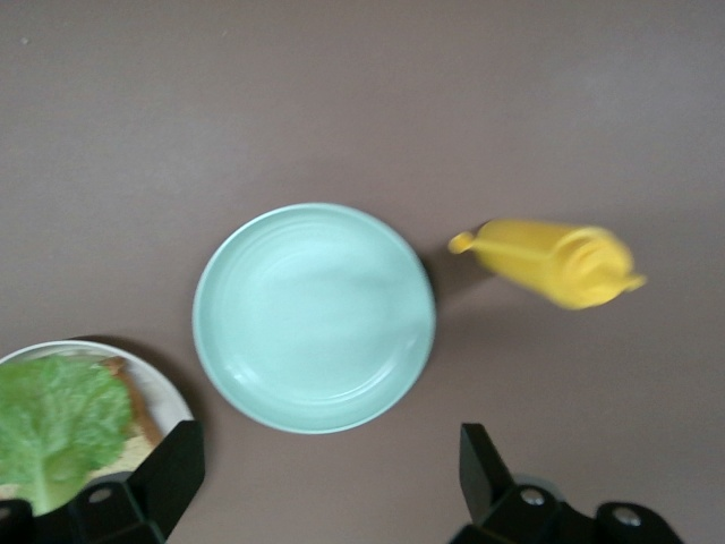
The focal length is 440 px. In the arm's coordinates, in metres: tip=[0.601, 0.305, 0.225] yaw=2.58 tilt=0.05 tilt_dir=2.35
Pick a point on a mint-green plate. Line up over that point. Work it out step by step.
Mint-green plate: pixel (315, 308)
Where the gripper would land: (337, 309)
Error right in the image ~ -0.019 m
Error up in the image ~ 0.001 m
Image right, in the arm's axes = (cos(yaw), sin(yaw)) = (cos(2.58), sin(2.58)) = (-0.846, 0.533)
Image up, in the arm's axes = (-sin(yaw), cos(yaw)) = (-0.533, -0.846)
Move = error right * image right + error up * image up = -0.019 * (-0.846, 0.533) + 0.001 * (-0.533, -0.846) = (0.016, -0.011) m
New position = tip + move = (0.601, 0.305) + (0.016, -0.011) = (0.617, 0.294) m
Length of the move = sqrt(0.016**2 + (-0.011)**2) = 0.019 m
Lined up to begin with (within 0.02 m)? 0.019 < 0.02, so yes
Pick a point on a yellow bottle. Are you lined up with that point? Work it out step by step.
Yellow bottle: pixel (574, 265)
Where the gripper would land: (337, 309)
Error right in the image ~ 0.135 m
Error up in the image ~ 0.052 m
Image right, in the arm's axes = (cos(yaw), sin(yaw)) = (cos(2.58), sin(2.58)) = (-0.846, 0.533)
Image up, in the arm's axes = (-sin(yaw), cos(yaw)) = (-0.533, -0.846)
Move = error right * image right + error up * image up = 0.135 * (-0.846, 0.533) + 0.052 * (-0.533, -0.846) = (-0.142, 0.028) m
New position = tip + move = (0.601, 0.305) + (-0.142, 0.028) = (0.459, 0.333) m
Length of the move = sqrt((-0.142)**2 + 0.028**2) = 0.145 m
Lined up (within 0.02 m)? 0.145 >= 0.02, so no
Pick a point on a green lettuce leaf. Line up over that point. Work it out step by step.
Green lettuce leaf: pixel (64, 407)
Where the gripper would land: (337, 309)
Error right in the image ~ -0.223 m
Error up in the image ~ -0.068 m
Image right, in the arm's axes = (cos(yaw), sin(yaw)) = (cos(2.58), sin(2.58)) = (-0.846, 0.533)
Image up, in the arm's axes = (-sin(yaw), cos(yaw)) = (-0.533, -0.846)
Move = error right * image right + error up * image up = -0.223 * (-0.846, 0.533) + (-0.068) * (-0.533, -0.846) = (0.225, -0.061) m
New position = tip + move = (0.601, 0.305) + (0.225, -0.061) = (0.826, 0.244) m
Length of the move = sqrt(0.225**2 + (-0.061)**2) = 0.233 m
Lined up to begin with (within 0.02 m)? 0.233 >= 0.02, so no
